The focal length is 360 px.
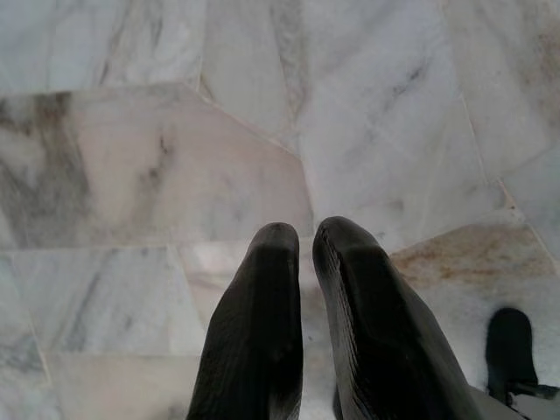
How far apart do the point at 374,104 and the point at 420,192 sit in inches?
7.58

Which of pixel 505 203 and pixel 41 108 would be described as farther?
pixel 41 108

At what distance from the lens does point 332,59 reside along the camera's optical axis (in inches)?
27.77

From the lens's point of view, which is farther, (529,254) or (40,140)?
(40,140)

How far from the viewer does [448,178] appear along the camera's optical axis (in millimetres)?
673

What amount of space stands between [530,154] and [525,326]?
319mm

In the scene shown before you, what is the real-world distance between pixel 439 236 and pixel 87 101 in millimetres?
797

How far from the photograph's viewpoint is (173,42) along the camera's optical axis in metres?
0.745

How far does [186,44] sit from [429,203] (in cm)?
58.8

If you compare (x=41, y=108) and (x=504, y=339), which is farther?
(x=41, y=108)

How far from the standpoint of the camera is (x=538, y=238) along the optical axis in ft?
2.135

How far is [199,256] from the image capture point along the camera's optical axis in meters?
0.708

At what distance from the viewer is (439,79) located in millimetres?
688

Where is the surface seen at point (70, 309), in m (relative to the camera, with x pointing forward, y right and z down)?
(0.734, -0.441, 0.205)

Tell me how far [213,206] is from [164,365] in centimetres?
33.3

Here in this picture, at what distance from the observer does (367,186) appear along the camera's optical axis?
0.685 meters

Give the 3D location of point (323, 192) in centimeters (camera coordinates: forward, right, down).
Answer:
(69.1, 7.9, -3.6)

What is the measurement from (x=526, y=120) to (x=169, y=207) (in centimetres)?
71.5

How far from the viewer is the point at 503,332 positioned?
2.102ft

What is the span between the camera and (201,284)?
70.6 centimetres

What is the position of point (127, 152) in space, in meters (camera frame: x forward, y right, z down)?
(0.747, -0.328, -0.122)
